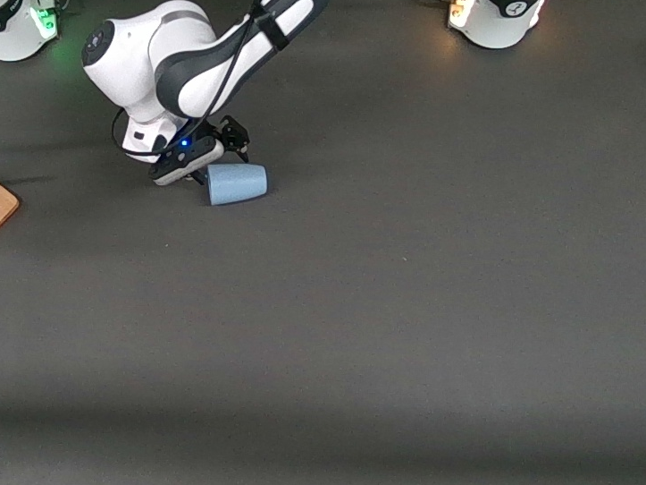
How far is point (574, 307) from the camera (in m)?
1.029
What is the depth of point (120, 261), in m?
1.101
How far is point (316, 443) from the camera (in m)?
0.971
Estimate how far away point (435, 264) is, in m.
1.069
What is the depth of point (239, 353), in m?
1.032
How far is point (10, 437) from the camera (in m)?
0.993
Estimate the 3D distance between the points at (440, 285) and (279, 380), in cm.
33.8
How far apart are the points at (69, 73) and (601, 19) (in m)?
1.142
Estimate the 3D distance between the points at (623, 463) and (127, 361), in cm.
83.5
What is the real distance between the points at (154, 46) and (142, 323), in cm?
51.7
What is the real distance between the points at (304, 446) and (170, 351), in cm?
28.0
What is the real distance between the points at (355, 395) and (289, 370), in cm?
11.7
